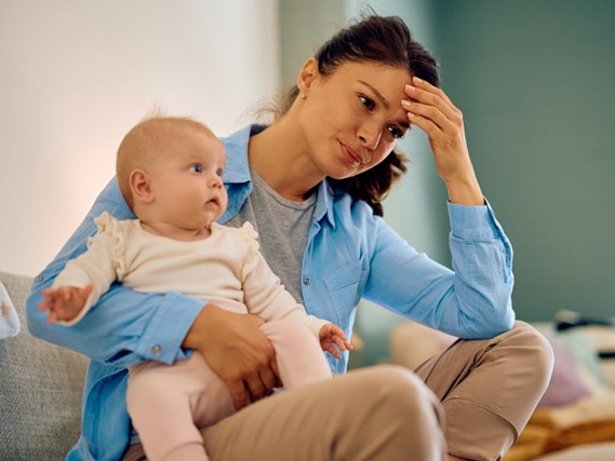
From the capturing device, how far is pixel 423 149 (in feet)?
10.7

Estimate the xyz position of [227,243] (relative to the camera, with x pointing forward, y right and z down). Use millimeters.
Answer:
(1105, -107, 17)

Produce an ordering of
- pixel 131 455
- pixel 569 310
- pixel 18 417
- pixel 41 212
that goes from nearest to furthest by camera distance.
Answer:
pixel 131 455 < pixel 18 417 < pixel 41 212 < pixel 569 310

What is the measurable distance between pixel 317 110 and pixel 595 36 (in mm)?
2493

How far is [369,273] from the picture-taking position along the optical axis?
1.48 m

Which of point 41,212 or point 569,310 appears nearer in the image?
point 41,212

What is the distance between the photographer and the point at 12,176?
67.6 inches

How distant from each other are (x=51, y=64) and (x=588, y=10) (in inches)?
98.5

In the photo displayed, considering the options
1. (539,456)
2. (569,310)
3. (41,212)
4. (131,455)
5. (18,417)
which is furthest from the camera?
(569,310)

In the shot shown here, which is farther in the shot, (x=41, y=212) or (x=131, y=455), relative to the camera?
(x=41, y=212)

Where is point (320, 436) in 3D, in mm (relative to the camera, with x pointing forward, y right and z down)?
(841, 13, 212)

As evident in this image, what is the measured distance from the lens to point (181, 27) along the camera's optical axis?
7.74ft

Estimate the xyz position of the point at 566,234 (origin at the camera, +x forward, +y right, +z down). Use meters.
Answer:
(3.49, 1.12, 0.02)

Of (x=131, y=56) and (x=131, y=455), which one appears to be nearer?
(x=131, y=455)

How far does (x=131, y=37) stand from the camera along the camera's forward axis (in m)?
2.13

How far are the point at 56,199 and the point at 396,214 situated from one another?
1422 millimetres

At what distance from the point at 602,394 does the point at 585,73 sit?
144cm

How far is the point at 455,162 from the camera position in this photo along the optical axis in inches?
52.2

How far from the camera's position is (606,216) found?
340 cm

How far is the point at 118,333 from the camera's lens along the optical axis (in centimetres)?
101

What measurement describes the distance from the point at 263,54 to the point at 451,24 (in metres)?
1.26

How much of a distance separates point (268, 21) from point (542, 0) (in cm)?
139

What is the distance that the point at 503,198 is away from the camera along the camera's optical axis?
11.9ft
